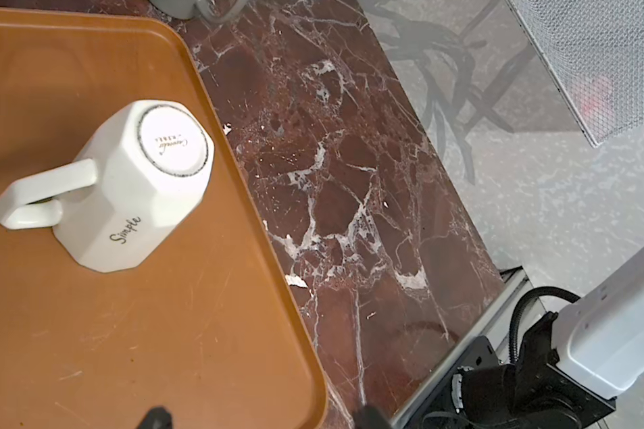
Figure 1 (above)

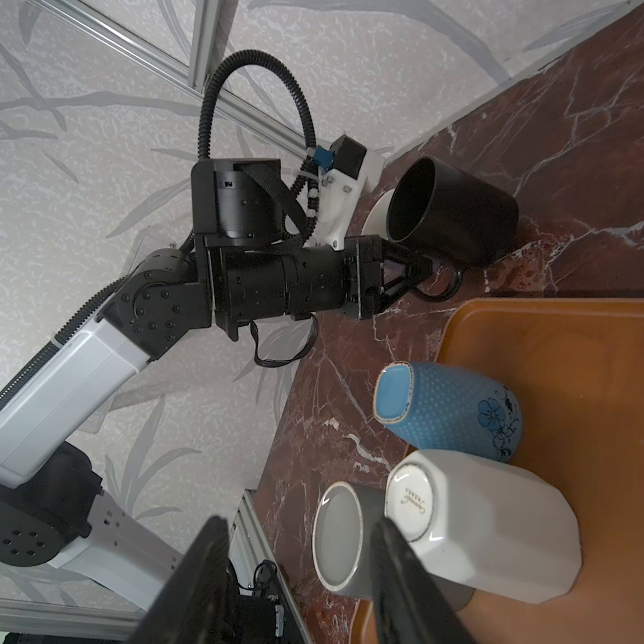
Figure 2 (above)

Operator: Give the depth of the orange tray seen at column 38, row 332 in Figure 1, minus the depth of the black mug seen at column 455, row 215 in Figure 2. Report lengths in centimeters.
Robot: -5.2
